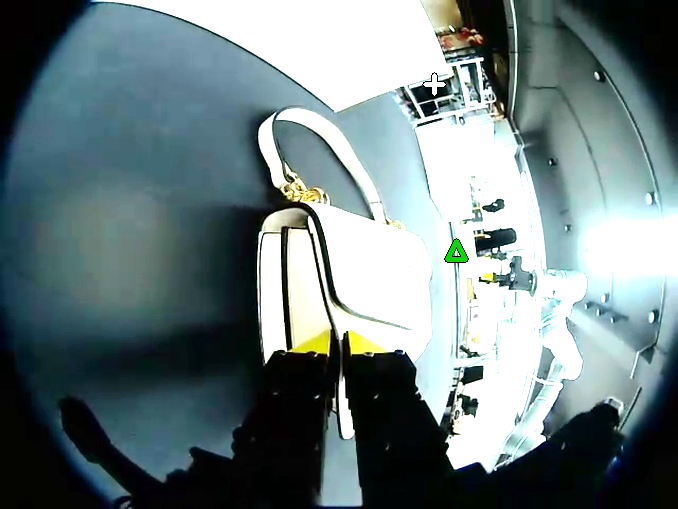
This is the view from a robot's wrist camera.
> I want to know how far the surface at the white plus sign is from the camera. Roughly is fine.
249 centimeters
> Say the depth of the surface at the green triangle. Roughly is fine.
145 centimeters
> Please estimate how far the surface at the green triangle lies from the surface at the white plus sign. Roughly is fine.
284 centimeters
